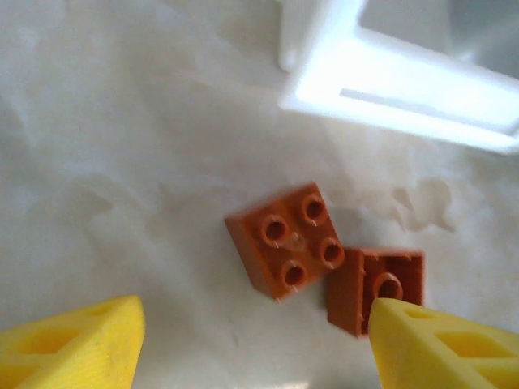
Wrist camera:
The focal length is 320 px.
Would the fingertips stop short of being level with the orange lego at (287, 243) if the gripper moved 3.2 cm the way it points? No.
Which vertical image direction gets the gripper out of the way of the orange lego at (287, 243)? Down.
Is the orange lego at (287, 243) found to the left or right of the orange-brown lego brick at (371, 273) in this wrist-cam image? Left.
